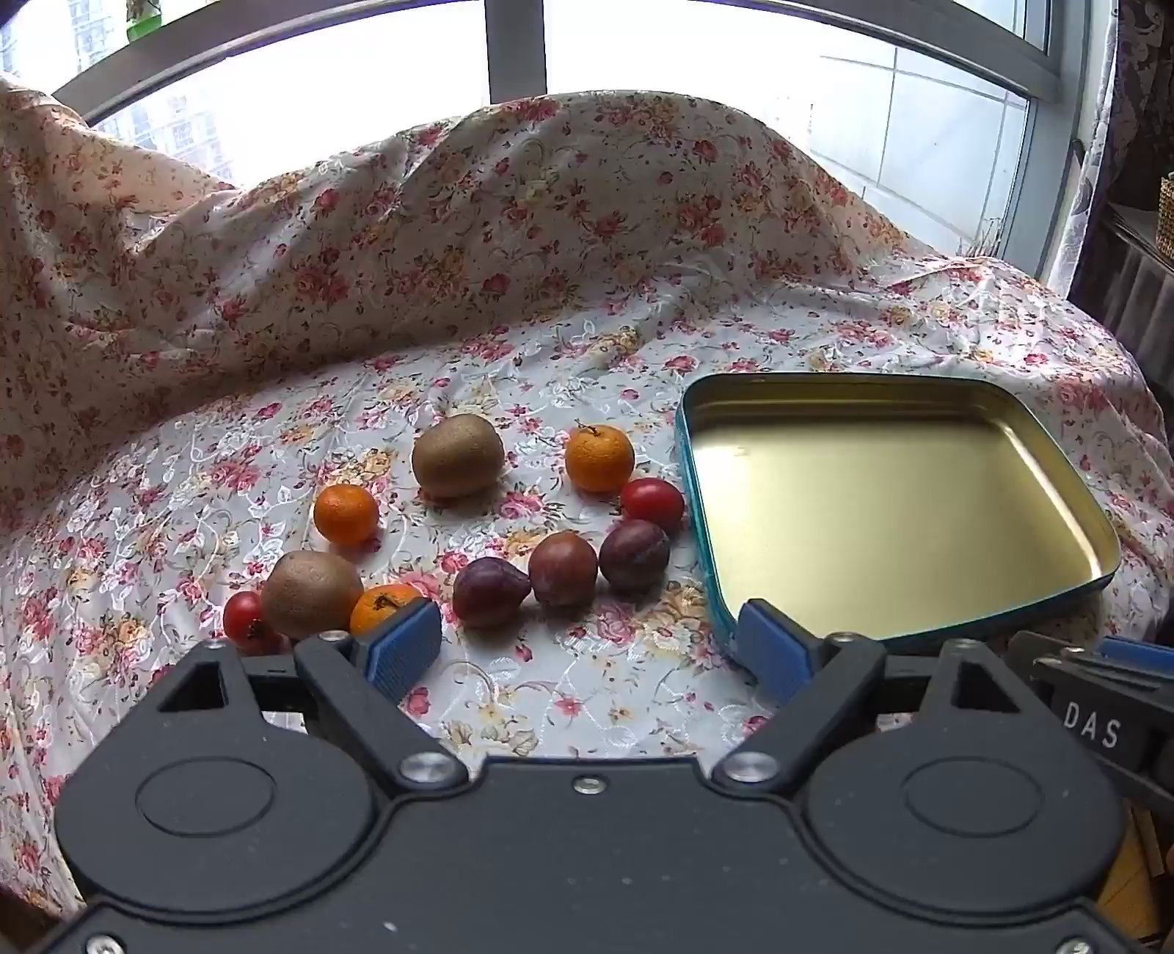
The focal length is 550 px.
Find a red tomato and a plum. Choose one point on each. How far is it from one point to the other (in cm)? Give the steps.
Red tomato: pixel (650, 498), depth ≈ 30.5 cm
Plum: pixel (633, 555), depth ≈ 27.5 cm
Gap across the image ≈ 3.0 cm
Depth gap = 30.5 - 27.5 = 3.0 cm
Distance = √(gap across the image² + depth gap²) = √(3.0² + 3.0²) = 4.2 cm
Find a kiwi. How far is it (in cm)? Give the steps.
Position in the image: (458, 459)
Opposite edges: (414, 472), (501, 441)
Size in pixels = √((501 - 414)² + (472 - 441)²) = 92 px
True size ≈ 5.7 cm
Depth = focal length × true size / size in pixels = 550 × 5.7 / 92 = 34.1 cm
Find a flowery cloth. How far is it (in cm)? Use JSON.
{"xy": [210, 352], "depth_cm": 41.7}
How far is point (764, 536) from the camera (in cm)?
31.0
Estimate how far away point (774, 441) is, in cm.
36.8
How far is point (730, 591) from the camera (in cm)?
28.5
